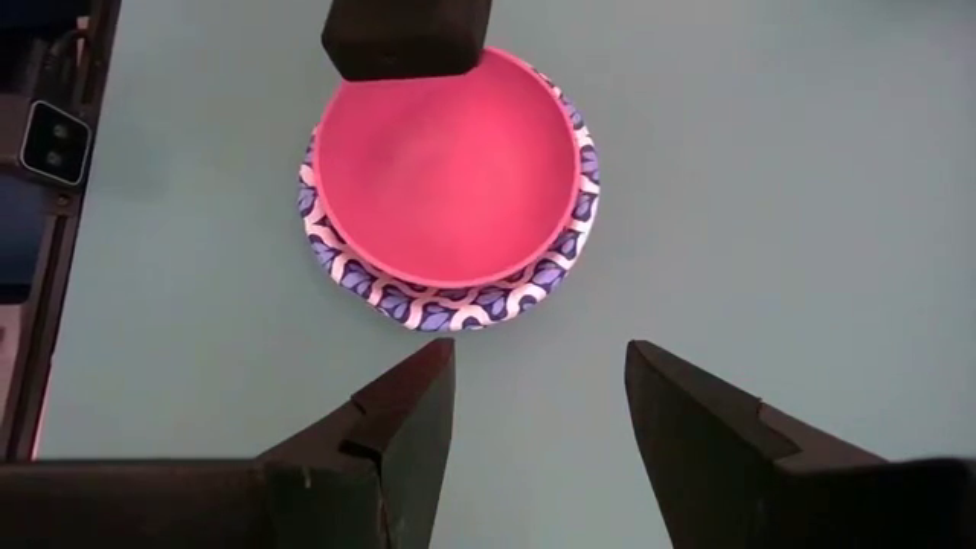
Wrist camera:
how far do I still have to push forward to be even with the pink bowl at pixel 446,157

0.24 metres

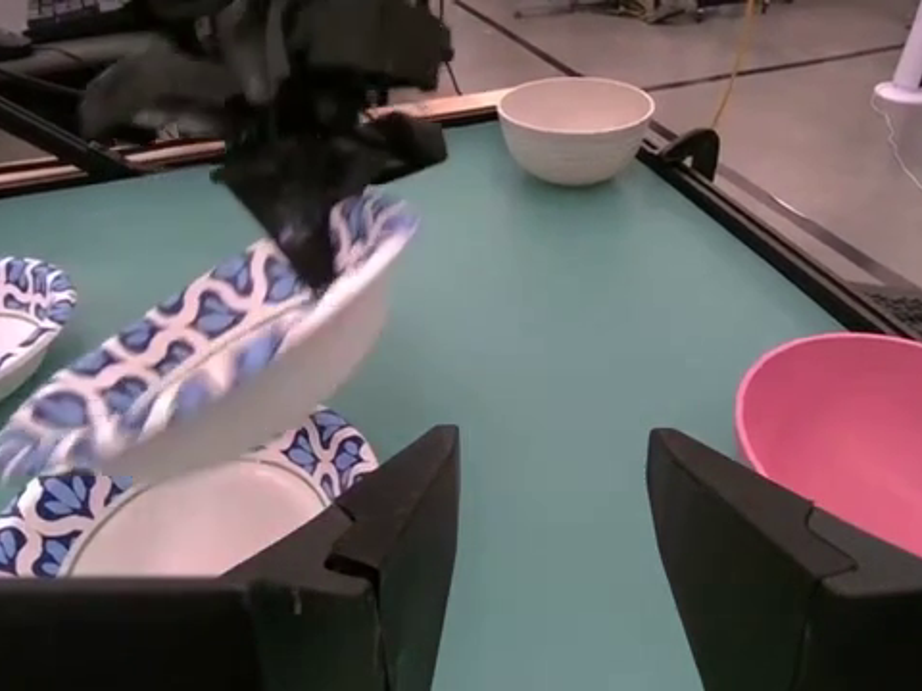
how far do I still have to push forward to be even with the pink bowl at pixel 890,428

0.20 metres

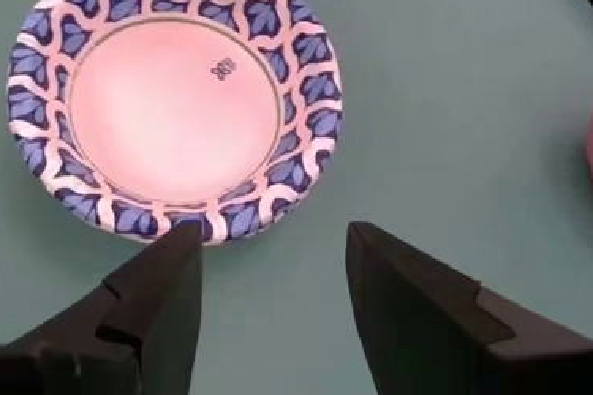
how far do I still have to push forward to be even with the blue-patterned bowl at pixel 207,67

0.24 metres

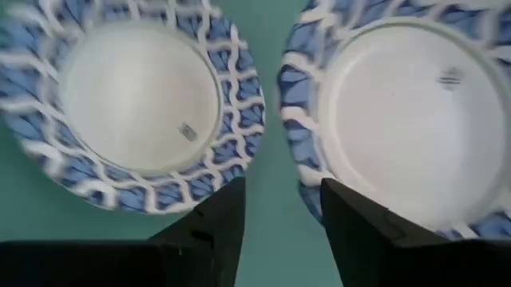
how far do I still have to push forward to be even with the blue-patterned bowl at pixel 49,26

0.09 metres

